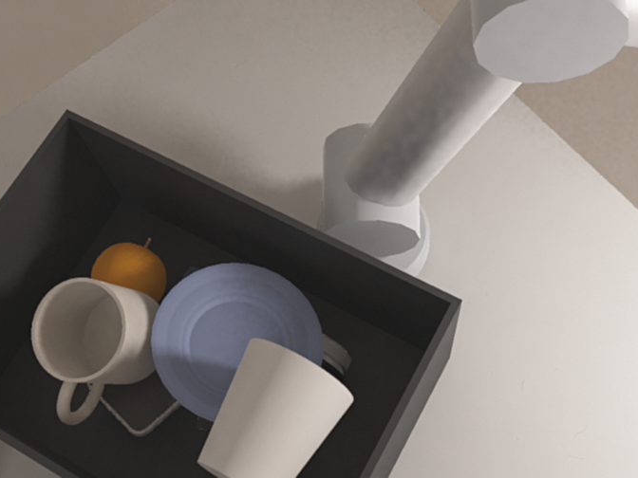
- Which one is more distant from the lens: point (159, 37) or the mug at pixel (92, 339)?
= point (159, 37)
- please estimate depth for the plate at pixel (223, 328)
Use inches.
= 29.0
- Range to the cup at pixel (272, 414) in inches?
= 24.5
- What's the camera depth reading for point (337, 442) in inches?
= 31.9
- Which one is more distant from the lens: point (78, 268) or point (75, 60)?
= point (75, 60)
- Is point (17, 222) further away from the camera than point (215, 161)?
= No
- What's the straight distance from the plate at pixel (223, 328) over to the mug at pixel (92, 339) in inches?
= 4.8
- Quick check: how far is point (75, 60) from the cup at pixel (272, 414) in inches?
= 50.8
